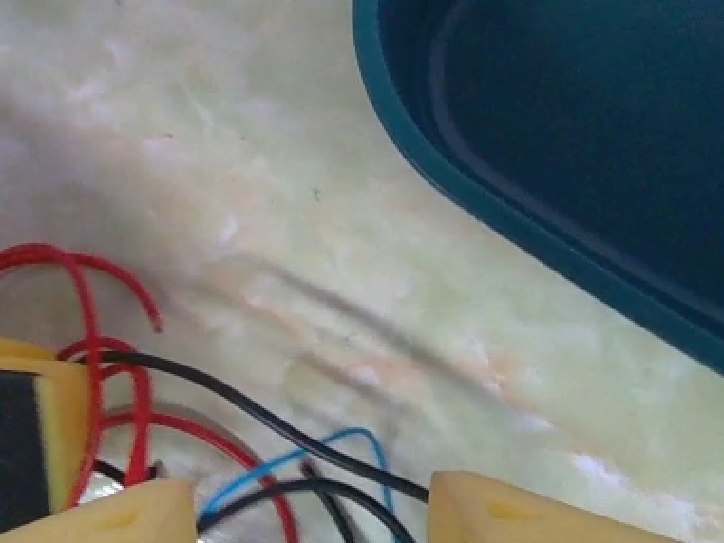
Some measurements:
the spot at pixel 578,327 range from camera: 8.3 in
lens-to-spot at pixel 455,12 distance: 8.1 in
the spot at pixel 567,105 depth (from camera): 8.2 in
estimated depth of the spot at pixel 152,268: 8.8 in
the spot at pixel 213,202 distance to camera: 8.7 in
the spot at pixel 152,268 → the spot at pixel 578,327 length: 4.9 in
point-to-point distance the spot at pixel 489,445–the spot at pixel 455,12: 4.8 in
